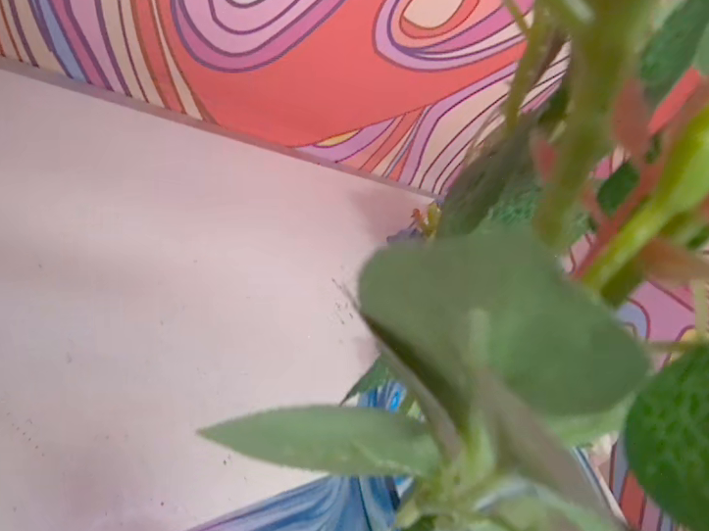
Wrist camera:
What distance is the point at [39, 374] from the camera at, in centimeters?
34.6cm

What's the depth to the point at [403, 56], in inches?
27.8in

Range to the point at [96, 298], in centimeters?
40.4cm

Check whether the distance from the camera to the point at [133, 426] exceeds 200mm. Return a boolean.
true

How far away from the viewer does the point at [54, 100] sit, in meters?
0.486m

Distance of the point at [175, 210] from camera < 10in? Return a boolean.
false

